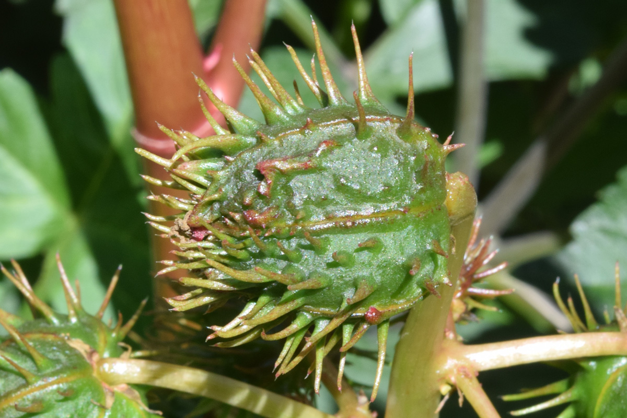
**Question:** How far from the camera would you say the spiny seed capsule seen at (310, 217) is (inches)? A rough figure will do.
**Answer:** 3

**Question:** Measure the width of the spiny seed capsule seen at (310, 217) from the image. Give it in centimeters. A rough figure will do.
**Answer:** 2

